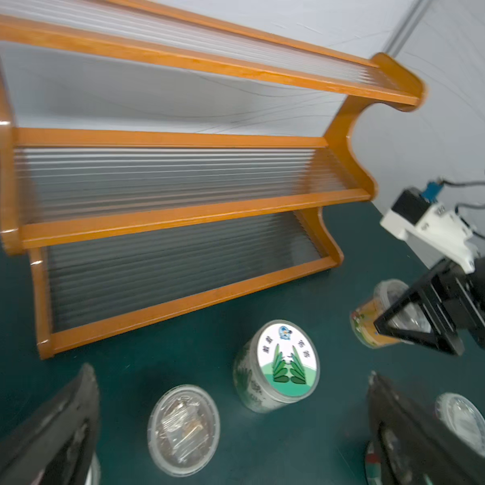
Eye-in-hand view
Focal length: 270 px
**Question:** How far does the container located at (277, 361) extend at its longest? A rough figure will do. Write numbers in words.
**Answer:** one hundred eleven millimetres

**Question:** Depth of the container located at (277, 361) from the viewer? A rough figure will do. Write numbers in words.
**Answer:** three hundred eight millimetres

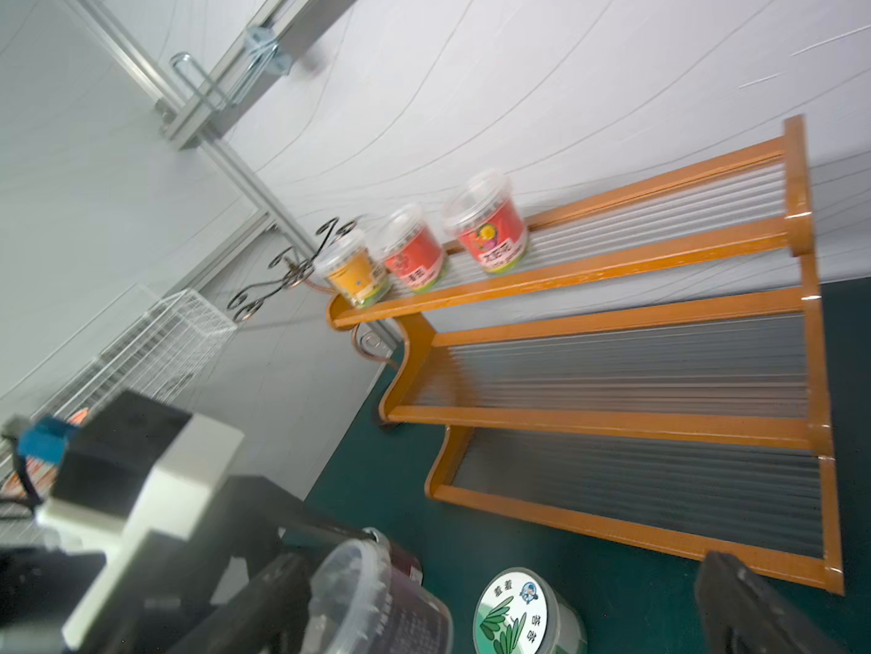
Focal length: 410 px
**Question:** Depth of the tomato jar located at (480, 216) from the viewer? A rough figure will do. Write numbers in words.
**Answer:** three hundred fifty-two millimetres

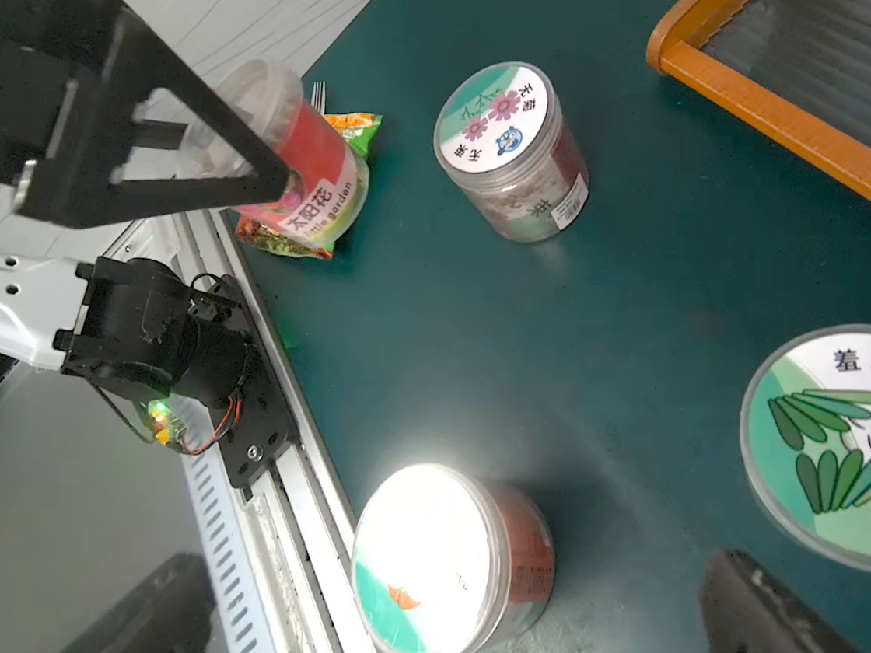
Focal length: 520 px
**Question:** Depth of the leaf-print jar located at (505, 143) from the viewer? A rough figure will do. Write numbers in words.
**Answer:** three hundred twenty-two millimetres

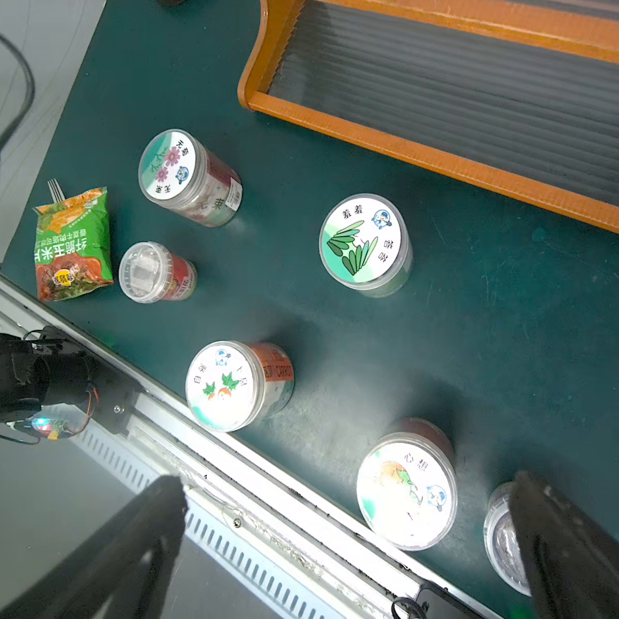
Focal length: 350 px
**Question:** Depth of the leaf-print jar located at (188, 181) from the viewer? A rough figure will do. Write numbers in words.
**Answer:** three hundred eighty-five millimetres

